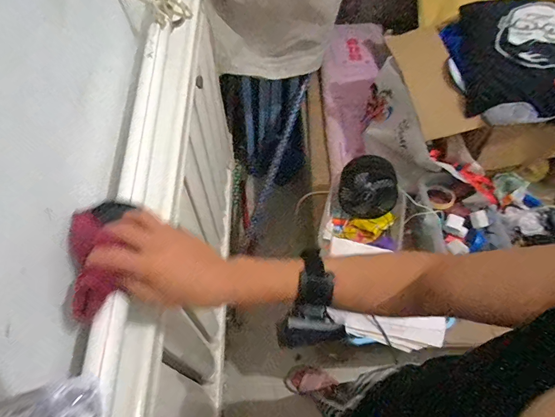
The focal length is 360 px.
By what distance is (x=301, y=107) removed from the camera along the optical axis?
4.455ft

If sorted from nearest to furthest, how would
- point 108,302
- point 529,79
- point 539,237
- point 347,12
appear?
point 108,302 < point 529,79 < point 539,237 < point 347,12

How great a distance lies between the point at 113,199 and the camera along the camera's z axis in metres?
0.426

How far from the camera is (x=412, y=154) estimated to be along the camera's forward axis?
0.974 meters

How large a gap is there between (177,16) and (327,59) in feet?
3.037

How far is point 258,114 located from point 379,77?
55.8 cm

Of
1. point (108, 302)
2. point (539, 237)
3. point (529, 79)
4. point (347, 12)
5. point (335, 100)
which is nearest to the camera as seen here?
point (108, 302)

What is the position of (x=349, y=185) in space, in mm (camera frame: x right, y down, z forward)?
(195, -60, 974)

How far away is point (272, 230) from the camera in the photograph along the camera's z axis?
51.76 inches

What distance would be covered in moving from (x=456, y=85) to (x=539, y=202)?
1.609 ft

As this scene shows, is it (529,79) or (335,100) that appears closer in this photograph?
(529,79)

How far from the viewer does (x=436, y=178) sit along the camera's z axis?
98.1 cm

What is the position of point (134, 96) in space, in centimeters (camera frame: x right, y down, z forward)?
(-19.5, -15.2, 51.9)

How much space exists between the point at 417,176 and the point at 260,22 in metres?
0.626

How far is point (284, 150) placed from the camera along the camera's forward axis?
1.354 metres

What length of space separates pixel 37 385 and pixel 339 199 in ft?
2.669

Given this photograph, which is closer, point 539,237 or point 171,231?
point 171,231

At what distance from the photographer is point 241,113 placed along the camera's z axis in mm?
1486

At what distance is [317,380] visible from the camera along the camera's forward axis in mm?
1228

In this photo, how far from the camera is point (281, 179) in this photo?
1.336m

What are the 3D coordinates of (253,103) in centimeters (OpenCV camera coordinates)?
(-9.1, -40.8, 145.6)

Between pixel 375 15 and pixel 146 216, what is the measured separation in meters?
1.495

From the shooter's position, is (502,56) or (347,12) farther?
(347,12)
